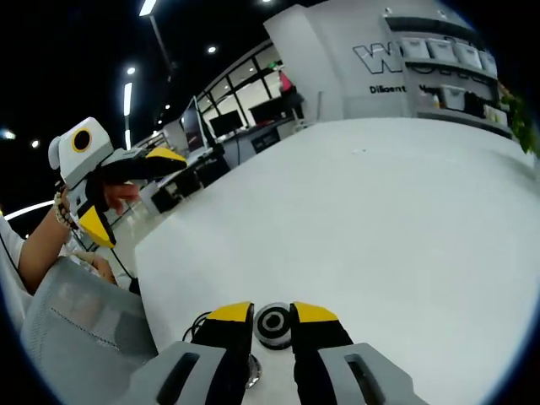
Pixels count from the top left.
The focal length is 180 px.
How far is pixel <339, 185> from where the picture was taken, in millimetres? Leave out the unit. 315
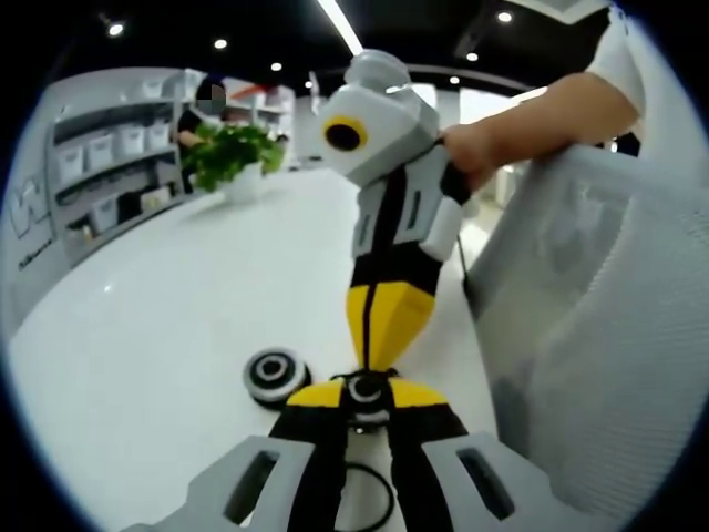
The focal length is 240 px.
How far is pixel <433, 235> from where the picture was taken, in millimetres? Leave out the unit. 108
